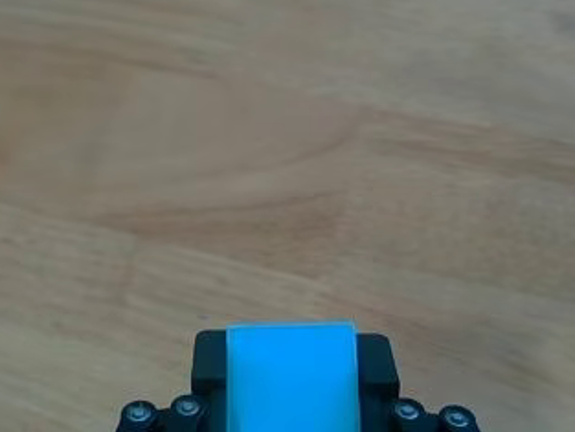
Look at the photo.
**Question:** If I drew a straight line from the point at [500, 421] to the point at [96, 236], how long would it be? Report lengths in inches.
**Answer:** 6.5 inches

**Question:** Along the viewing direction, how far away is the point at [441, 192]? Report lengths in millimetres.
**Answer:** 281 millimetres

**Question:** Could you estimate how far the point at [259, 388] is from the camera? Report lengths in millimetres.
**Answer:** 162 millimetres

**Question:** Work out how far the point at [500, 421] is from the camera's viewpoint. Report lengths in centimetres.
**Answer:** 25.0 centimetres

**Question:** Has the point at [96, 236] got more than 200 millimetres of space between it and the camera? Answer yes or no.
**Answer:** yes

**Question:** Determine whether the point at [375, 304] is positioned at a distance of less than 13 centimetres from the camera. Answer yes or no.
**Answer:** no

